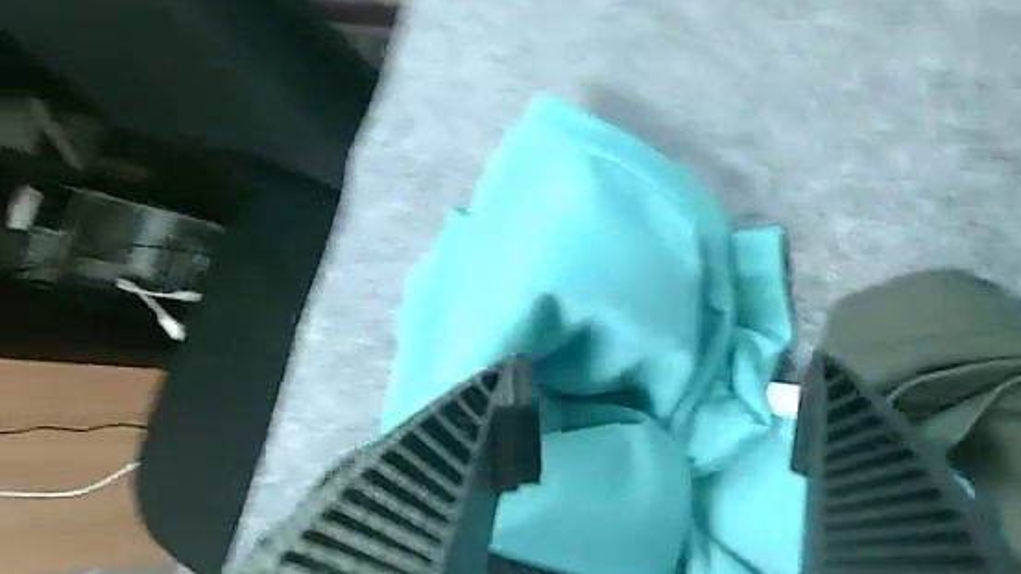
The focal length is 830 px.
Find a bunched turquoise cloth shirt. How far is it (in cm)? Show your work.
Pixel: (591, 327)
Endpoints: (558, 573), (701, 181)
Apparent size = √((701 - 558)² + (573 - 181)²) = 417 px
Real size ≈ 12.6 cm
Depth = focal length · real size / apparent size = 830 · 12.6 / 417 = 25.1 cm
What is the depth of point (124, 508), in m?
1.32
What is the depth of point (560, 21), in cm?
35.3
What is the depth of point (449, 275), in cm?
25.8
